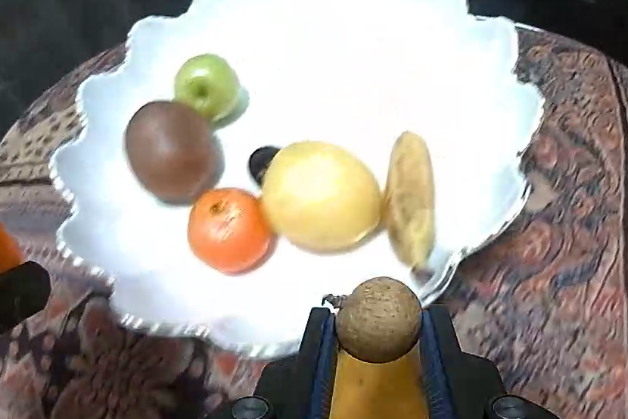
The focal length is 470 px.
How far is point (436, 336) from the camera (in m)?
0.104
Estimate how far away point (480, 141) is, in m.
0.254
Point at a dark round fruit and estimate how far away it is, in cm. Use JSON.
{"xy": [170, 139], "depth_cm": 25.1}
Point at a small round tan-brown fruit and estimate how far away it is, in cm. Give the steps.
Pixel: (380, 317)
Edges: (360, 359), (399, 281)
Apparent size = √((399 - 360)² + (359 - 281)²) = 87 px
Actual size ≈ 2.2 cm
Depth = focal length × actual size / apparent size = 470 × 2.2 / 87 = 11.9 cm
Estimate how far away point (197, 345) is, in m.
0.234
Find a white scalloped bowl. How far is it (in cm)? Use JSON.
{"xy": [355, 57], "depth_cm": 32.1}
